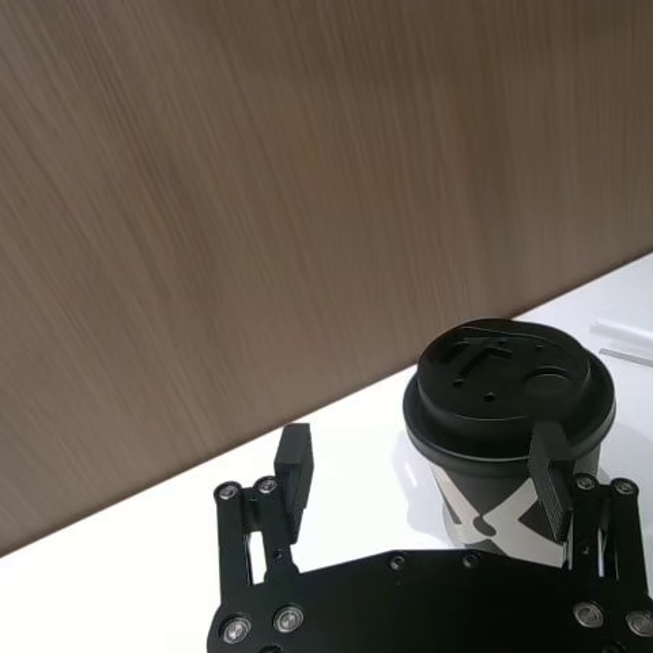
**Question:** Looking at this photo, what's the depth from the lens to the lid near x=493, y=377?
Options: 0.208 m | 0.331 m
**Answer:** 0.208 m

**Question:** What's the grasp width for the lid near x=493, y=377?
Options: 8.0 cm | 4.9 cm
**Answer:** 8.0 cm

